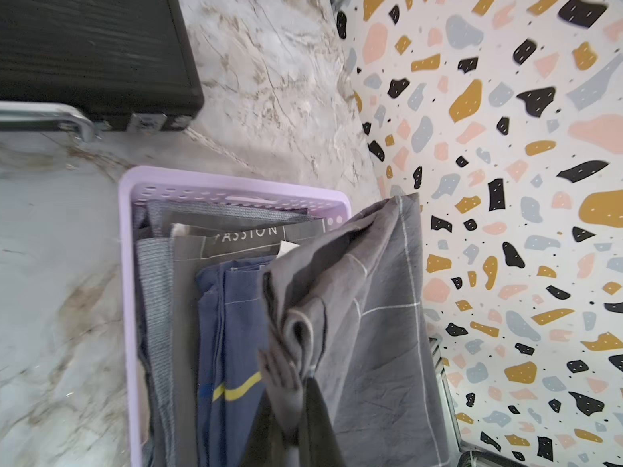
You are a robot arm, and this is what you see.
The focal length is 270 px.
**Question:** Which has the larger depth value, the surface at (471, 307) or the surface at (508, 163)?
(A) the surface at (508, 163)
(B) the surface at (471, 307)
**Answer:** B

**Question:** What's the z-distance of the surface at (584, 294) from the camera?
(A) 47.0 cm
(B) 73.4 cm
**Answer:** A

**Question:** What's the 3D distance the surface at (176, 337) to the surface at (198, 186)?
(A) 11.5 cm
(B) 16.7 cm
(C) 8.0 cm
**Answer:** A

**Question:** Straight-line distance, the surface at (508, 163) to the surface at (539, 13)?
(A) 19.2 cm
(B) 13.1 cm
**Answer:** A

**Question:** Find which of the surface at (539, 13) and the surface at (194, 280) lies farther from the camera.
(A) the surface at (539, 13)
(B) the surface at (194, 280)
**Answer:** A

